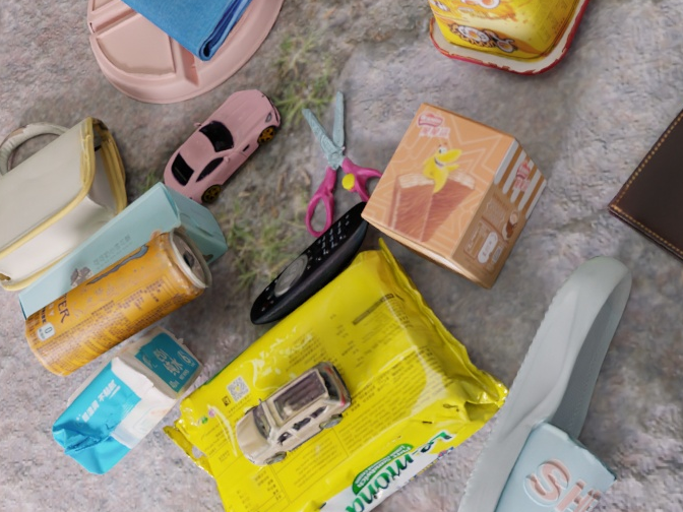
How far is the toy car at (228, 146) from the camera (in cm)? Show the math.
Edges: (268, 97), (178, 192)
Real size ~ 11.5 cm
Apparent size = sqrt((268 - 178)**2 + (192 - 97)**2) = 131 px
Focal length ~ 930 px
Distance = focal length * real size / apparent size = 930 * 11.5 / 131 = 81.6 cm
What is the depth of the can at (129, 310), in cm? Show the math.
Edges: (35, 356), (198, 251)
Real size ~ 15.5 cm
Apparent size = sqrt((198 - 35)**2 + (356 - 251)**2) = 194 px
Distance = focal length * real size / apparent size = 930 * 15.5 / 194 = 74.3 cm
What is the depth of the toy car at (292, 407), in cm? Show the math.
Edges: (239, 449), (344, 381)
Real size ~ 8.7 cm
Apparent size = sqrt((344 - 239)**2 + (449 - 381)**2) = 125 px
Distance = focal length * real size / apparent size = 930 * 8.7 / 125 = 64.7 cm
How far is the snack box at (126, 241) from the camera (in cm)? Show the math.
Edges: (19, 294), (222, 231)
Real size ~ 18.4 cm
Apparent size = sqrt((222 - 19)**2 + (294 - 231)**2) = 213 px
Distance = focal length * real size / apparent size = 930 * 18.4 / 213 = 80.3 cm
